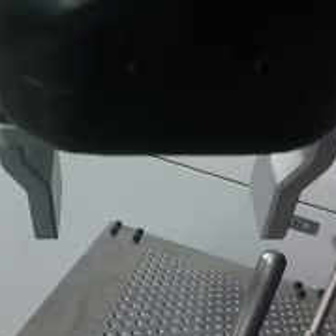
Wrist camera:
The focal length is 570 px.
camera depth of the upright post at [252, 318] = 25.5 centimetres
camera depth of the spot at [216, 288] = 64.0 centimetres
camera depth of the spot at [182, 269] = 66.3 centimetres
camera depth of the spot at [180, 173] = 118.3 centimetres
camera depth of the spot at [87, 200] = 122.2 centimetres
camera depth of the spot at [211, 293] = 61.8 centimetres
